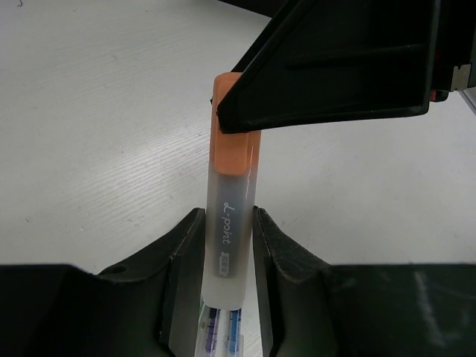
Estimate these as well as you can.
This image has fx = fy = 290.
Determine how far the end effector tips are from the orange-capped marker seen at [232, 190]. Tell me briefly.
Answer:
Measured from the fingertips, the orange-capped marker seen at [232, 190] is 1.6 centimetres away.
